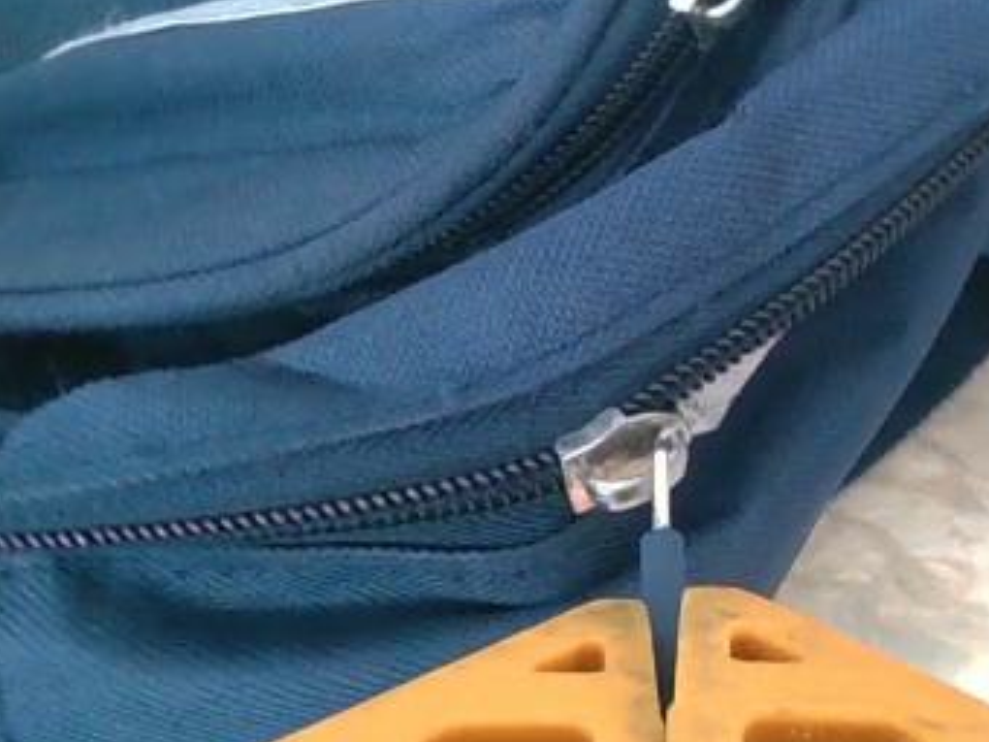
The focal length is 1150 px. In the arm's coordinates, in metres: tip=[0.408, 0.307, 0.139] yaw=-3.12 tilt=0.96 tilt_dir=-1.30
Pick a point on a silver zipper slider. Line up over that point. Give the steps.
Silver zipper slider: pixel (618, 458)
Going straight down, the gripper lands at: (917, 725)
Error right in the picture ≈ -0.008 m
Error up in the picture ≈ 0.018 m
Picture right, in the arm's axes = (cos(yaw), sin(yaw)) = (cos(-3.12), sin(-3.12)) = (-1.000, -0.022)
Picture up, in the arm's axes = (-sin(yaw), cos(yaw)) = (0.022, -1.000)
Move = error right × picture right + error up × picture up = -0.008 × (-1.000, -0.022) + 0.018 × (0.022, -1.000) = (0.008, -0.018) m
Target = tip + move = (0.408, 0.307) + (0.008, -0.018) = (0.416, 0.289) m
Length of the move = √(0.008² + (-0.018)²) = 0.01970 m
Already lined up (within 0.02 m)? 0.01970 < 0.02, so yes
